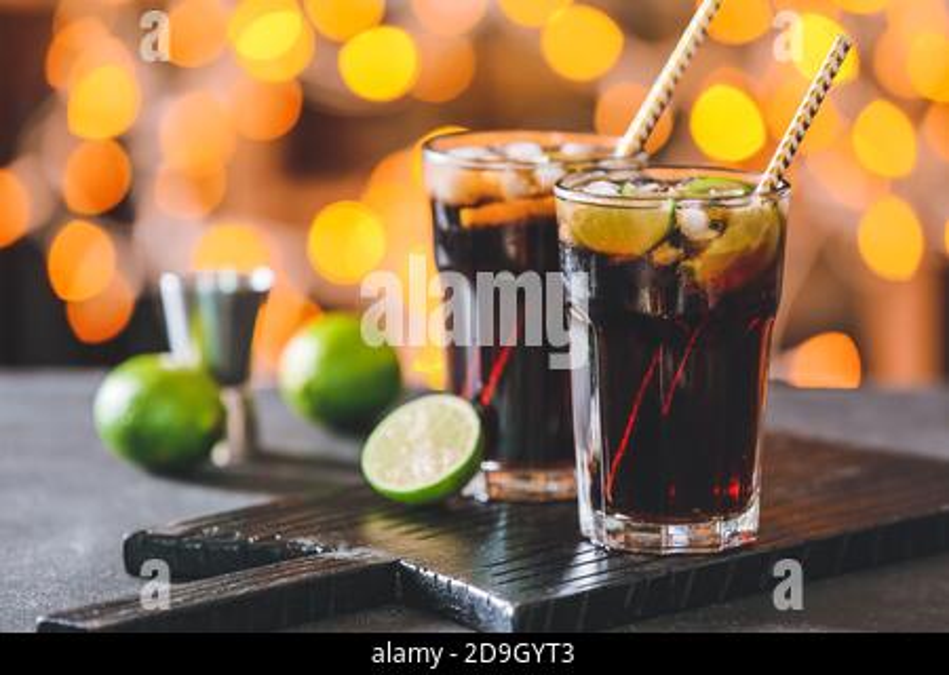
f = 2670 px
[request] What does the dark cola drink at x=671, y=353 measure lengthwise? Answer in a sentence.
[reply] Based on the photo, the length of the dark cola drink at x=671, y=353 is estimated at 5.6 inches.
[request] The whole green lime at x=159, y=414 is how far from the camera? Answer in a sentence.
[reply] The camera sees the whole green lime at x=159, y=414 at a depth of 46.4 inches.
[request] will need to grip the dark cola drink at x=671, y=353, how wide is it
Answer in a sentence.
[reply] In reality, the dark cola drink at x=671, y=353 is 2.9 inches wide.
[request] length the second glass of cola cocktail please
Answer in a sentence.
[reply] The overall length of the second glass of cola cocktail works out to 6.0 inches.
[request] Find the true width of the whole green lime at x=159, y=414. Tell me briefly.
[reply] The whole green lime at x=159, y=414 measures 1.9 inches across.
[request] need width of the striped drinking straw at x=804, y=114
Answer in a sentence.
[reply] For the striped drinking straw at x=804, y=114, the width is 0.3 inches.
